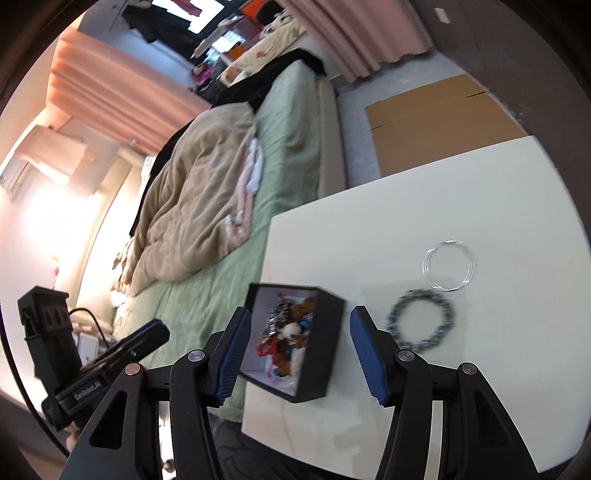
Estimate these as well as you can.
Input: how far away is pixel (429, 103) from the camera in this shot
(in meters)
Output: 0.793
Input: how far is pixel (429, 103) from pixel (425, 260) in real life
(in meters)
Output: 1.074
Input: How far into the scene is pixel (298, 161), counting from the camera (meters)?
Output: 0.569
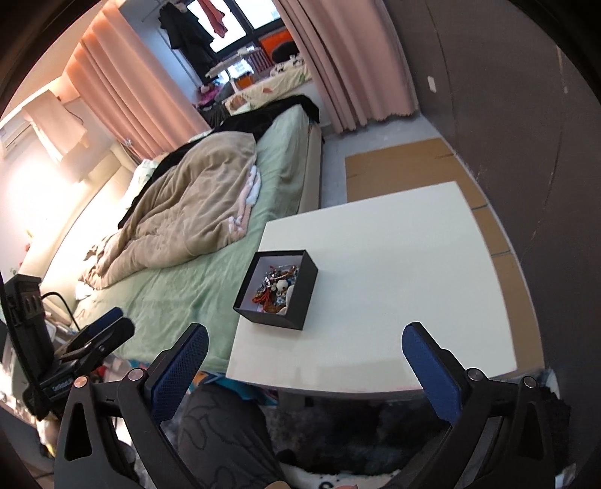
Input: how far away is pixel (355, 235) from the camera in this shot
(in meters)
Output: 0.423
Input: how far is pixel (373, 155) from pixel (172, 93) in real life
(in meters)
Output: 1.735
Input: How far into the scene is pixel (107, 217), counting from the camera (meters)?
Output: 1.587
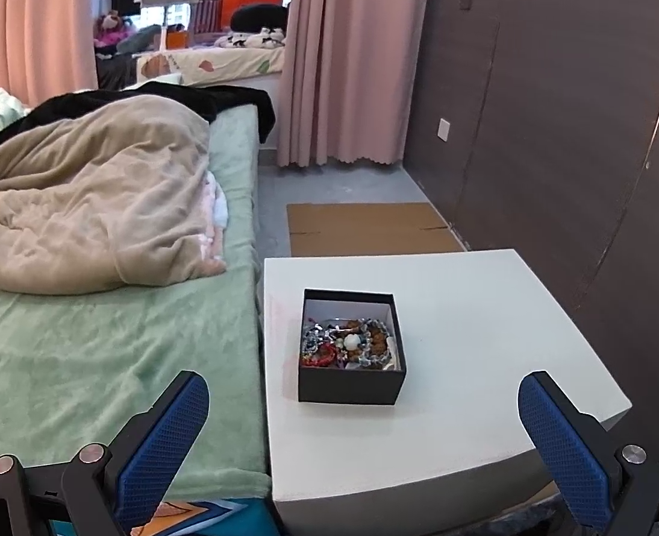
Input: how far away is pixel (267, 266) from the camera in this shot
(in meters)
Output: 0.557
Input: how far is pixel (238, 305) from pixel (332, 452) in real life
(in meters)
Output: 0.245
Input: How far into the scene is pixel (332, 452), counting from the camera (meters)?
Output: 0.327
